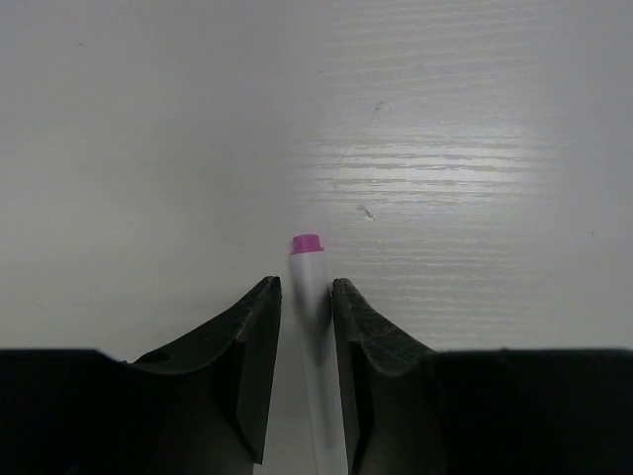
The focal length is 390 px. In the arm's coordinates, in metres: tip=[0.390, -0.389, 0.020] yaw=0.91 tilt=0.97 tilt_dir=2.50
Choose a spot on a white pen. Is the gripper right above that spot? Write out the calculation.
White pen: at (313, 335)
Where the gripper would land: (304, 285)
Offset right in the picture: about 0.004 m
Offset up in the picture: about -0.020 m
Picture right, in the arm's axes = (cos(yaw), sin(yaw)) = (cos(0.91), sin(0.91)) = (0.614, 0.790)
Picture up, in the arm's axes = (-sin(yaw), cos(yaw)) = (-0.790, 0.614)
Move = offset right * picture right + offset up * picture up = 0.004 * (0.614, 0.790) + (-0.020) * (-0.790, 0.614) = (0.018, -0.009) m
New position = tip + move = (0.390, -0.389) + (0.018, -0.009) = (0.408, -0.398) m
Distance to move = sqrt(0.018^2 + (-0.009)^2) = 0.02012 m
Lined up (within 0.02 m)? 0.02012 >= 0.02, so no
